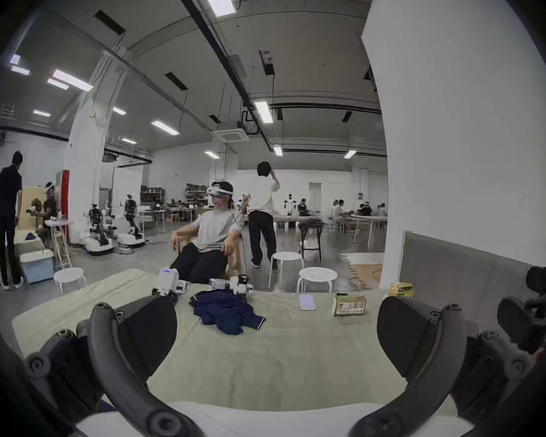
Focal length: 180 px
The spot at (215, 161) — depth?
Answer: Approx. 29.5 feet.
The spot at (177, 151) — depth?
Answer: Approx. 29.1 feet.
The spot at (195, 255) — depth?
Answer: Approx. 4.3 feet.
